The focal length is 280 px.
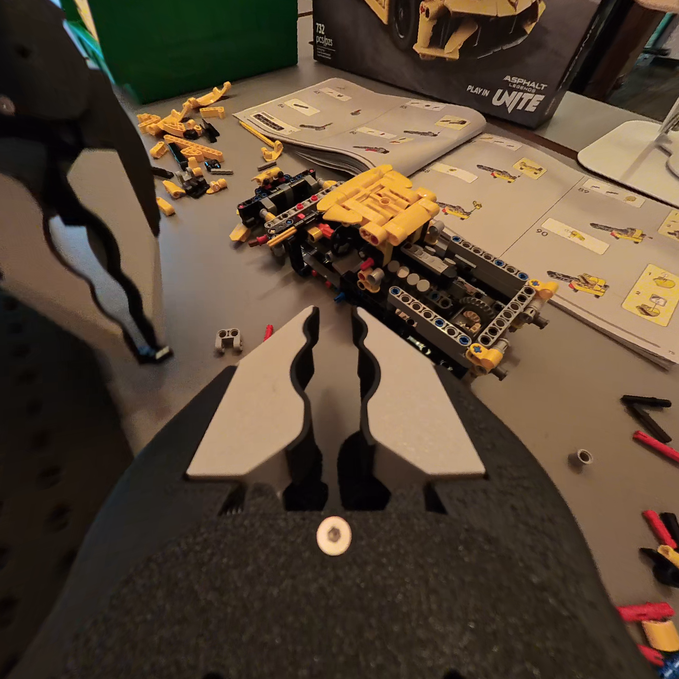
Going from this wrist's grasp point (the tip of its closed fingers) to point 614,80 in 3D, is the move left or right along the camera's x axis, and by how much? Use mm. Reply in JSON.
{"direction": "right", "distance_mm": 1573}

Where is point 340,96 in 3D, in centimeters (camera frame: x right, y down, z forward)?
(0.1, -34.9, 40.9)

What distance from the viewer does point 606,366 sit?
19.0 cm

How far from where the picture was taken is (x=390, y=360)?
0.318 feet

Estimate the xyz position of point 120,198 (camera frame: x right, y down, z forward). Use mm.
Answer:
(-107, -69, 139)

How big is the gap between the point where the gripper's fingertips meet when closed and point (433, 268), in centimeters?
7.0

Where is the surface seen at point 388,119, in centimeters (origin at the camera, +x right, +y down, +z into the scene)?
(6.1, -27.8, 35.9)

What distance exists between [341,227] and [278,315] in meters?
0.077

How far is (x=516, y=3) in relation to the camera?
0.303 m

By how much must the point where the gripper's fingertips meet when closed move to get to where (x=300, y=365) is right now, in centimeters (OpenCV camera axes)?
(-1.3, 2.4, -5.3)

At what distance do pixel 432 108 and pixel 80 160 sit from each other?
39.1 centimetres

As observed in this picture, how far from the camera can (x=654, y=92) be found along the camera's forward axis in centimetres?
202.5

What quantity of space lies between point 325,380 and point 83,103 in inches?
6.90

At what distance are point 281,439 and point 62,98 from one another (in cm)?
16.6

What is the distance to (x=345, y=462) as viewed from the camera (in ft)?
0.522

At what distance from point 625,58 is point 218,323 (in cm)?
259.2

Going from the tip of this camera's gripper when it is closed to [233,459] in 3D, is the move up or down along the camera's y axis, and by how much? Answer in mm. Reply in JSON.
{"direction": "down", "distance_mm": 43}

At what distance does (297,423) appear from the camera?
0.075 meters

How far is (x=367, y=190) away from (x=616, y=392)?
0.204 m

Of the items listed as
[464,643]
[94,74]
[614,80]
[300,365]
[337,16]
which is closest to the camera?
[464,643]

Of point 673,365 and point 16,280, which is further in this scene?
point 673,365

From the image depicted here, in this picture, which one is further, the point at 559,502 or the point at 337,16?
the point at 337,16

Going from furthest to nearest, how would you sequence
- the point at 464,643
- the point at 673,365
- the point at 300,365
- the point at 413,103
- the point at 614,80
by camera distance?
the point at 614,80 > the point at 413,103 > the point at 673,365 > the point at 300,365 > the point at 464,643

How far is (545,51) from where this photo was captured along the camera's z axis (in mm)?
310

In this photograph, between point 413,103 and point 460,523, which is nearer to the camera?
point 460,523

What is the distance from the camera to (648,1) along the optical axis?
23.0cm

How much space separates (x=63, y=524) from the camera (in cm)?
12.7
